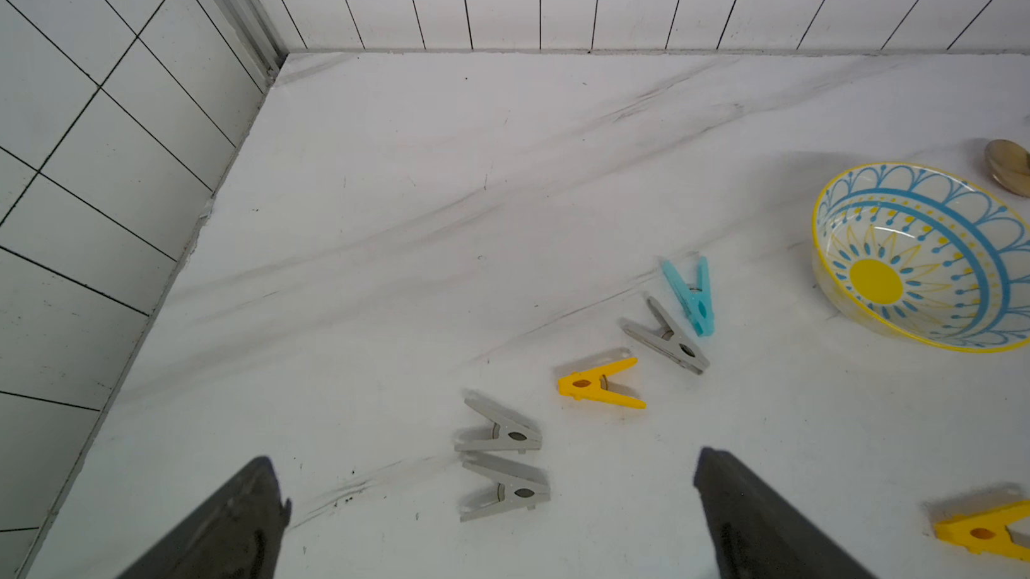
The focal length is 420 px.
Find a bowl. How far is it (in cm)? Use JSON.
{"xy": [934, 266], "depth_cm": 28.6}
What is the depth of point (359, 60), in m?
0.483
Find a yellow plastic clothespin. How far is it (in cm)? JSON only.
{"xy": [976, 532], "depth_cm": 22.8}
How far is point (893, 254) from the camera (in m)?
0.297
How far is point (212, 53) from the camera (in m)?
0.459
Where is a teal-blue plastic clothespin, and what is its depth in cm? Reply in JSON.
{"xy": [694, 300], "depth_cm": 30.0}
